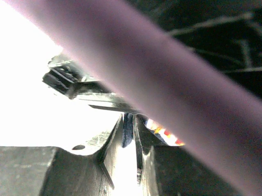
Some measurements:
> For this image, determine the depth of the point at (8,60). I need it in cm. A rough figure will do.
~22 centimeters
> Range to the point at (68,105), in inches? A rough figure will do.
~8 inches
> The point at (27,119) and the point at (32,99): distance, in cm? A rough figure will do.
~3 centimeters
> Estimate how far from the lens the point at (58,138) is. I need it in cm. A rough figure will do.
~22 centimeters
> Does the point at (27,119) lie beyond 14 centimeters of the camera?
yes
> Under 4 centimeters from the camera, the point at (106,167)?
no
